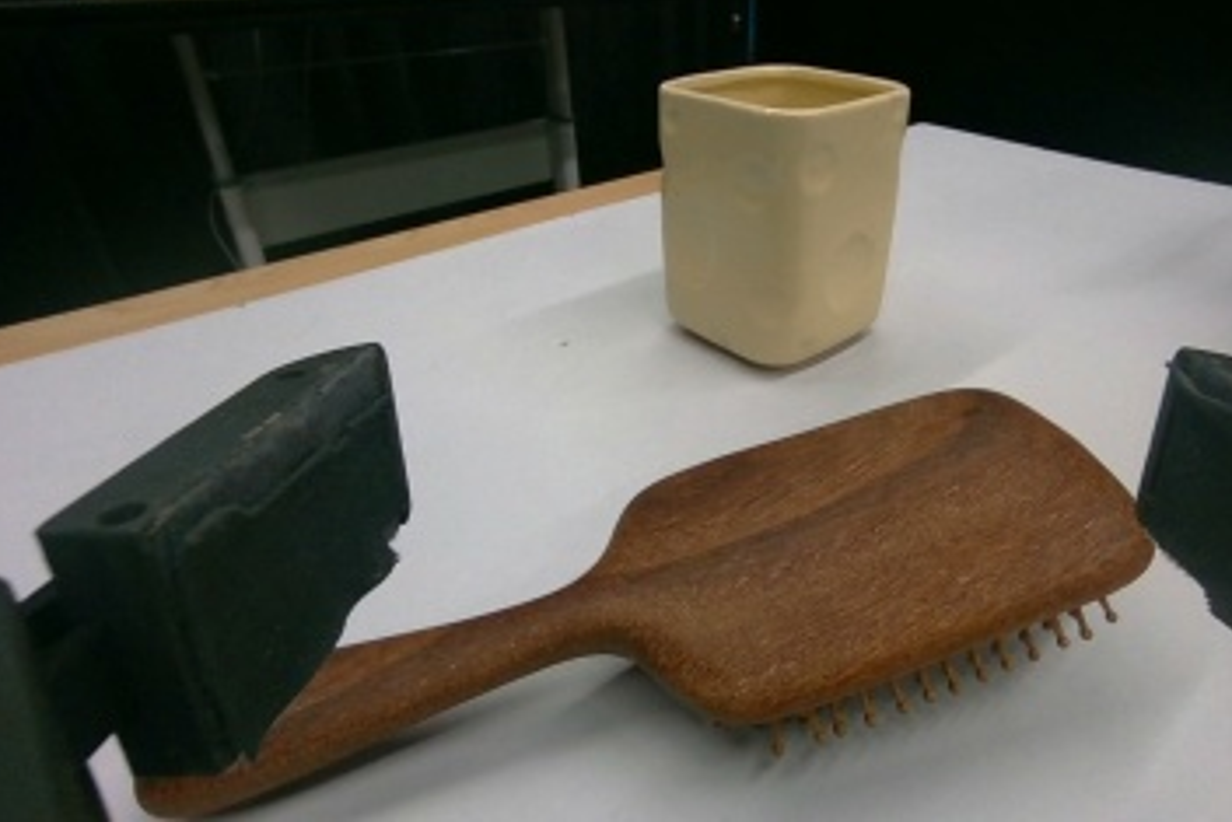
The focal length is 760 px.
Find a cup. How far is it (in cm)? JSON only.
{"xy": [778, 131], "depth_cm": 27.2}
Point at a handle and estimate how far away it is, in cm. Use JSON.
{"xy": [393, 680], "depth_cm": 16.8}
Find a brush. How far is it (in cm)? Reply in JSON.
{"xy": [866, 561], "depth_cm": 17.6}
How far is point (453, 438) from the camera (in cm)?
28.9
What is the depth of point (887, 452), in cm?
20.4
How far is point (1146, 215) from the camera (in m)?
0.520
